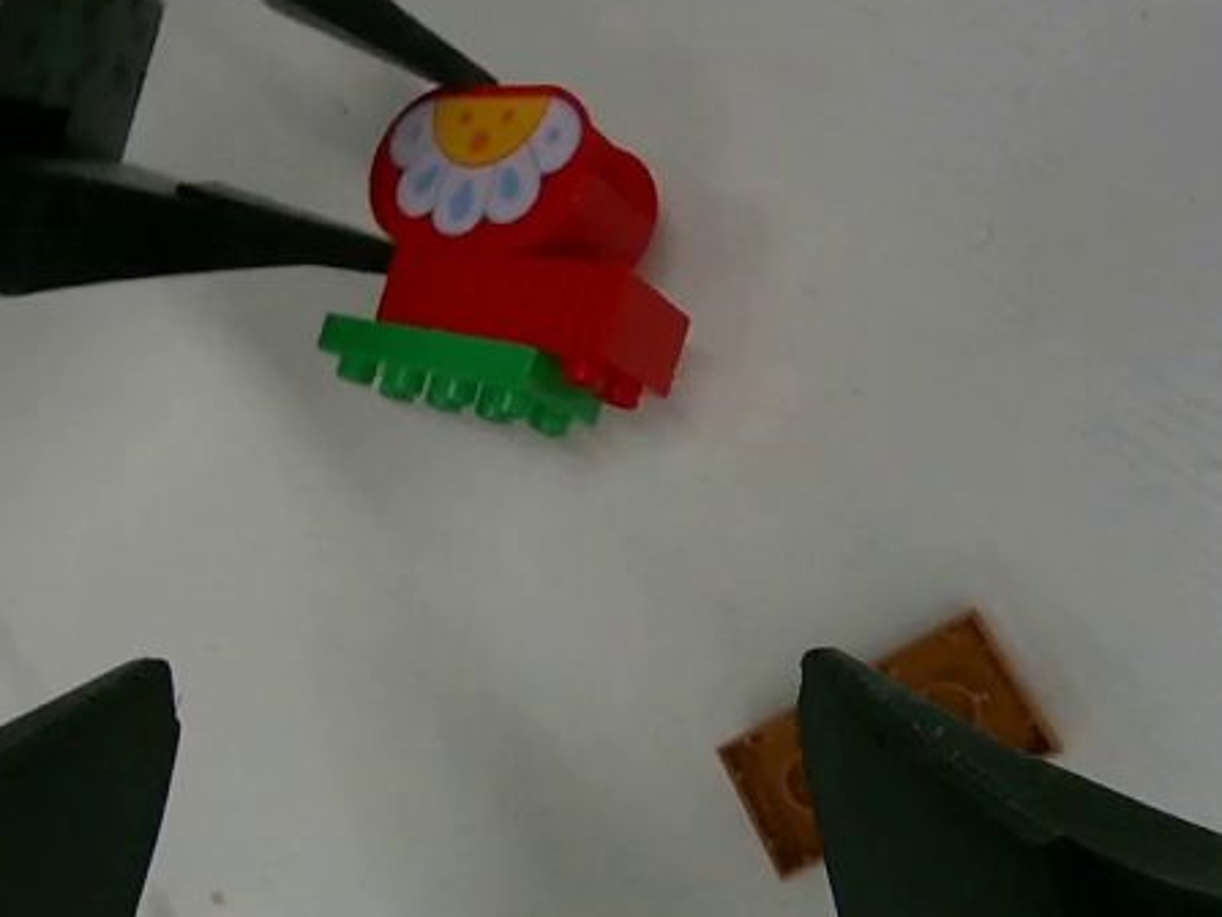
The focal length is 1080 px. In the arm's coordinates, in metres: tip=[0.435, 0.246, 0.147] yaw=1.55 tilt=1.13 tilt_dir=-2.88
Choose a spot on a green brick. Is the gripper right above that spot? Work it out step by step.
Green brick: pixel (454, 372)
Going straight down, the gripper lands at: (764, 697)
Offset right in the image ~ -0.045 m
Offset up in the image ~ 0.069 m
Image right, in the arm's axes = (cos(yaw), sin(yaw)) = (cos(1.55), sin(1.55)) = (0.021, 1.000)
Image up, in the arm's axes = (-sin(yaw), cos(yaw)) = (-1.000, 0.021)
Move = offset right * image right + offset up * image up = -0.045 * (0.021, 1.000) + 0.069 * (-1.000, 0.021) = (-0.070, -0.044) m
New position = tip + move = (0.435, 0.246) + (-0.070, -0.044) = (0.365, 0.202) m
Distance to move = sqrt((-0.070)**2 + (-0.044)**2) = 0.083 m
Lined up (within 0.02 m)? 0.083 >= 0.02, so no
